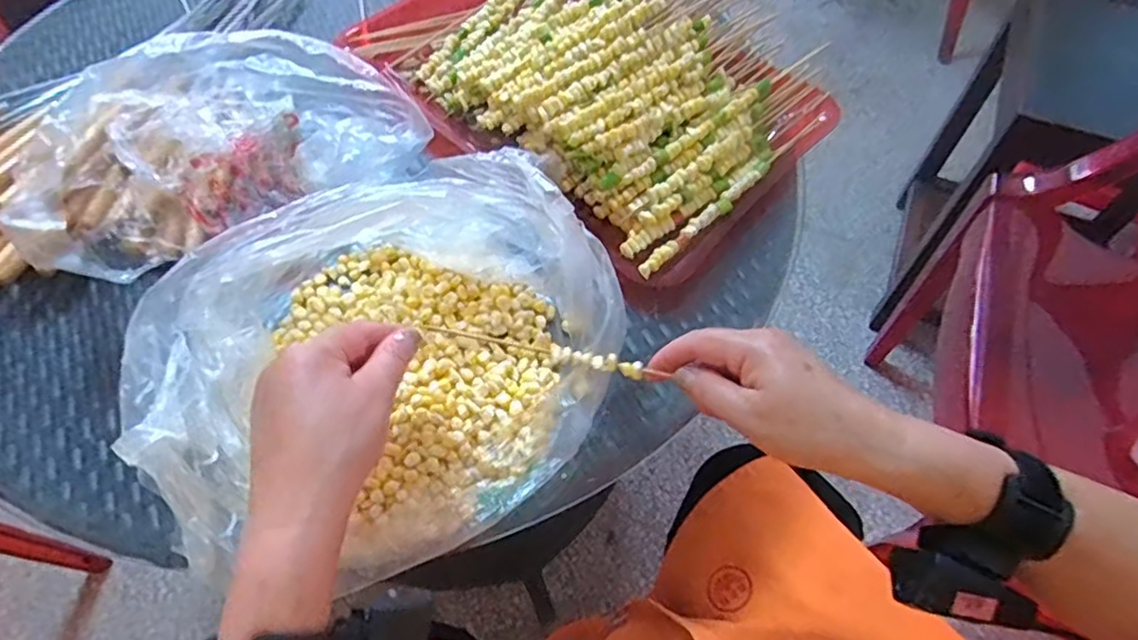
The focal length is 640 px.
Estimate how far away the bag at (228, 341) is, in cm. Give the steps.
Edge pixels: (119, 456), (603, 246)
Physical span ≈ 33.5 cm
Span in pixels = √((603 - 119)² + (456 - 246)²) = 528 px
Distance = focal length × physical span / span in pixels = 640 × 33.5 / 528 = 40.6 cm
